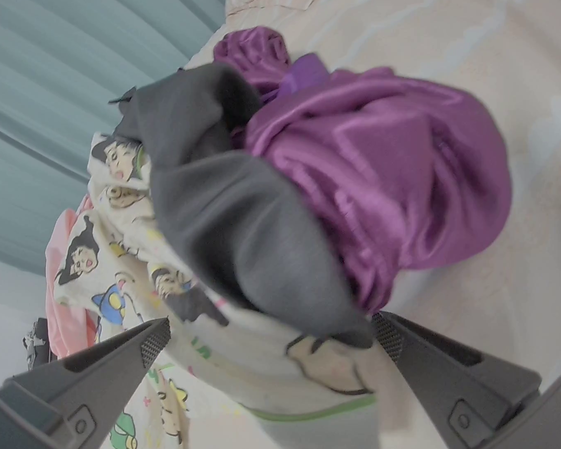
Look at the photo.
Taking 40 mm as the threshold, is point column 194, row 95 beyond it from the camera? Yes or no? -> yes
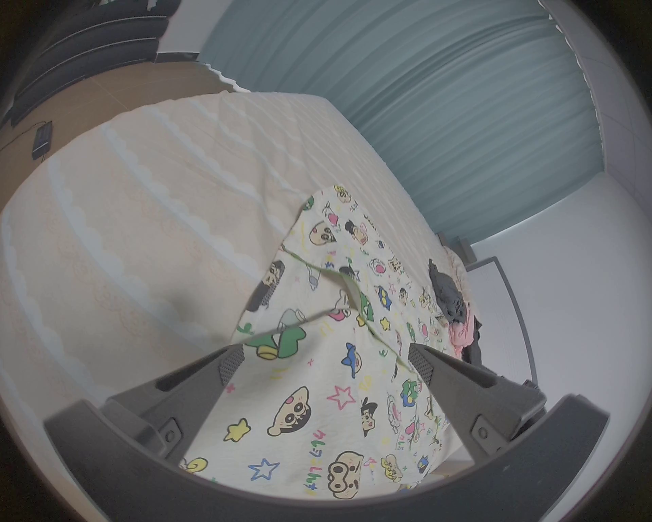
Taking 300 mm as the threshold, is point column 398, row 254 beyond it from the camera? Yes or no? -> yes
